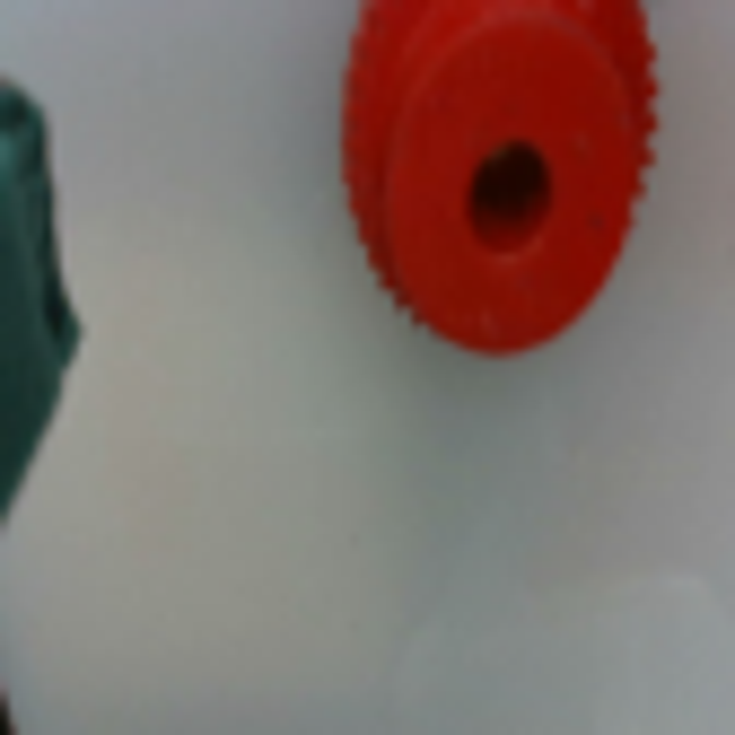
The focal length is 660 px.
- pixel (634, 433) depth value: 15.9 in
- pixel (100, 65) depth value: 13.2 in
- pixel (529, 546) depth value: 16.5 in
- lens-to-pixel (179, 546) distance: 17.2 in
- more distant: pixel (161, 135) or pixel (564, 721): Pixel (564, 721)
